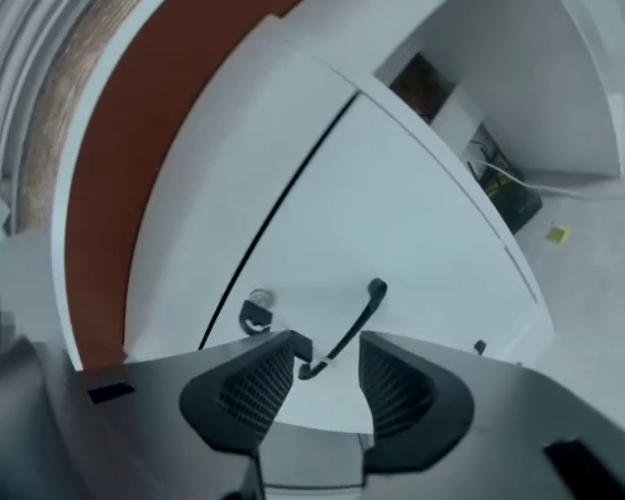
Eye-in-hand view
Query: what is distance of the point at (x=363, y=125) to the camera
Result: 3.8 inches.
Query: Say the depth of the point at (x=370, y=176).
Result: 4.3 inches.
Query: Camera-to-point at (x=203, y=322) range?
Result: 5.1 inches.
